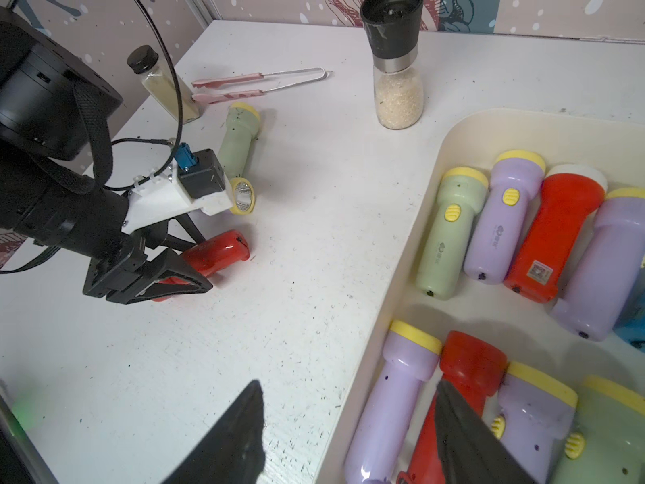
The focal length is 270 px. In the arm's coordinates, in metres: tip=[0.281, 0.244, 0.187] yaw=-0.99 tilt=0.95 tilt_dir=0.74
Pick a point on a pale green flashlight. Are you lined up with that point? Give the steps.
Pale green flashlight: pixel (238, 142)
Where the gripper would land if lowered vertically: (388, 391)
Gap right in the picture ≈ -0.195 m
Gap up in the picture ≈ 0.291 m
Picture right, in the arm's axes = (cos(yaw), sin(yaw)) = (cos(-0.99), sin(-0.99)) = (0.549, -0.836)
Picture up, in the arm's axes = (-sin(yaw), cos(yaw)) = (0.836, 0.549)
Move = gap right · picture right + gap up · picture up = -0.195 · (0.549, -0.836) + 0.291 · (0.836, 0.549) = (0.136, 0.323) m
Goal = tip + move = (0.281, 0.244) + (0.136, 0.323) = (0.417, 0.567) m
Length of the move = √(0.136² + 0.323²) = 0.350 m
Lined up (within 0.02 m)? 0.350 ≥ 0.02, so no
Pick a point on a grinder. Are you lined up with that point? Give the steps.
Grinder: pixel (397, 83)
Where the gripper would land if lowered vertically: (388, 391)
Gap right in the picture ≈ 0.030 m
Gap up in the picture ≈ 0.296 m
Picture right, in the arm's axes = (cos(yaw), sin(yaw)) = (cos(-0.99), sin(-0.99)) = (0.549, -0.836)
Picture up, in the arm's axes = (-sin(yaw), cos(yaw)) = (0.836, 0.549)
Move = gap right · picture right + gap up · picture up = 0.030 · (0.549, -0.836) + 0.296 · (0.836, 0.549) = (0.264, 0.137) m
Goal = tip + move = (0.281, 0.244) + (0.264, 0.137) = (0.545, 0.381) m
Length of the move = √(0.264² + 0.137²) = 0.297 m
Lined up (within 0.02 m)? 0.297 ≥ 0.02, so no
